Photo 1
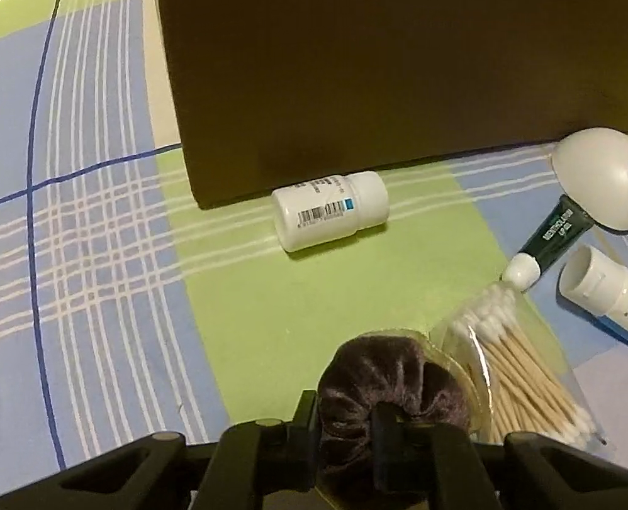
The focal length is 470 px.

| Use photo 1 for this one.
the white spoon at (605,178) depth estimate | 21.9 cm. |
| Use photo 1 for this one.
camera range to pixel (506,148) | 24.7 cm. |
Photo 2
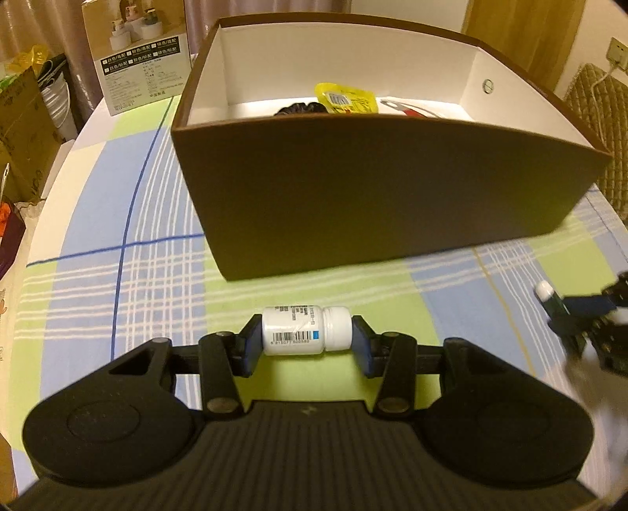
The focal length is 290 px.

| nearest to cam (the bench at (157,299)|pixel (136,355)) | Pixel (136,355). |
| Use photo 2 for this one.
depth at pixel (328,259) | 18.2 cm. |
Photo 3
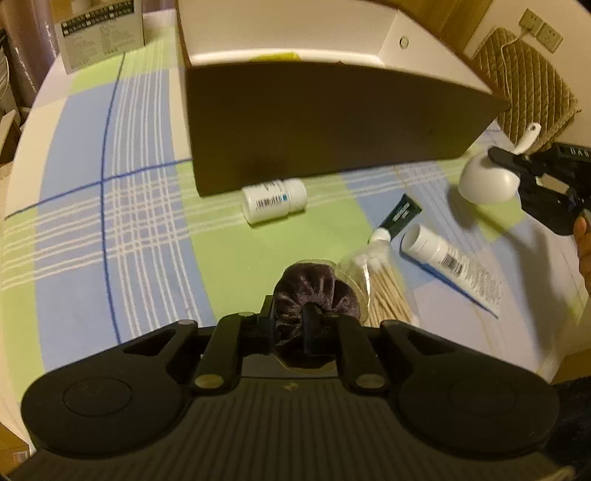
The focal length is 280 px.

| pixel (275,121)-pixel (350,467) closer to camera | Pixel (350,467). |
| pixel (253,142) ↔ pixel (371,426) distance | 17.4 cm. |
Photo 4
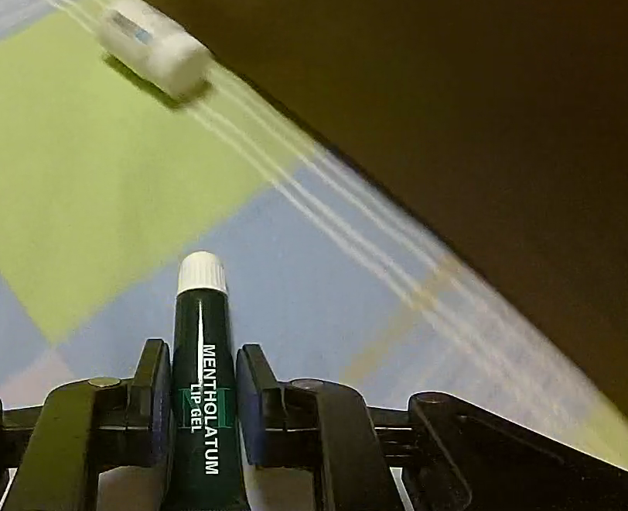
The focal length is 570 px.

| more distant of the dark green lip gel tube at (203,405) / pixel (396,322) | Pixel (396,322). |
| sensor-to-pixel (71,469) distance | 6.5 cm. |
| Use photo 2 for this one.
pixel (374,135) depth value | 10.7 cm. |
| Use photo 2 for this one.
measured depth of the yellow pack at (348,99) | 25.6 cm. |
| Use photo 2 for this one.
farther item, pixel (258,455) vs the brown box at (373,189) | The brown box at (373,189). |
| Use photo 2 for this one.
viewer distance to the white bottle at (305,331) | 13.7 cm. |
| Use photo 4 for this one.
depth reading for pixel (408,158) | 18.8 cm. |
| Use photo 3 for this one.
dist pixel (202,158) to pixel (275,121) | 5.4 cm. |
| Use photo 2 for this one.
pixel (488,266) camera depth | 20.1 cm. |
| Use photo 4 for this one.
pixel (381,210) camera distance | 20.6 cm. |
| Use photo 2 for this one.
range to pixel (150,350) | 8.4 cm. |
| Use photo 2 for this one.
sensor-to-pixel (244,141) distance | 9.9 cm. |
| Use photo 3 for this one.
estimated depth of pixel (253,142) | 17.5 cm. |
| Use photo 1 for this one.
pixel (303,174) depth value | 21.7 cm. |
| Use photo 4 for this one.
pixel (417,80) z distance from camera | 16.4 cm. |
